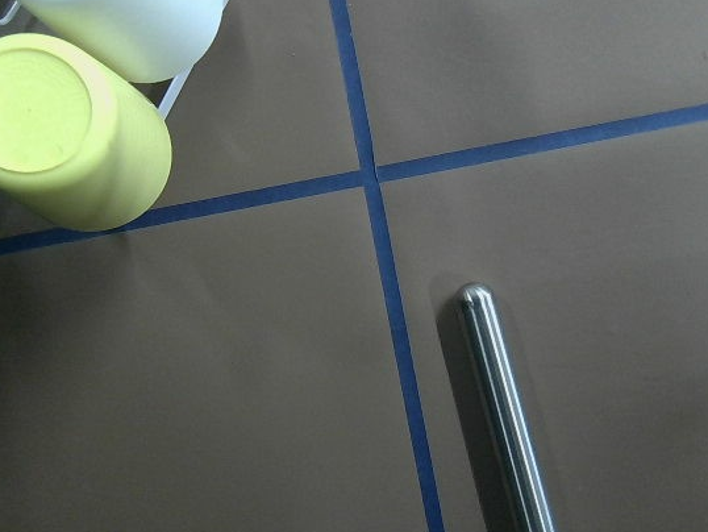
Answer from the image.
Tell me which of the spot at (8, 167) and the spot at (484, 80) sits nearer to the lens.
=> the spot at (8, 167)
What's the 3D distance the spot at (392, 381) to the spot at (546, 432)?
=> roughly 10.0 cm
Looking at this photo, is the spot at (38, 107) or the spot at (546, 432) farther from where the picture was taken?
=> the spot at (546, 432)
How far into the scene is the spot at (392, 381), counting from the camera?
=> roughly 37.8 cm
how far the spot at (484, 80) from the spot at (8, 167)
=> roughly 25.8 cm
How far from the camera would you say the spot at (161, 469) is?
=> roughly 38.7 cm
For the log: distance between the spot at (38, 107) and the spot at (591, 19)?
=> roughly 30.0 cm
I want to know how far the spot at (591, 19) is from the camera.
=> roughly 35.4 cm
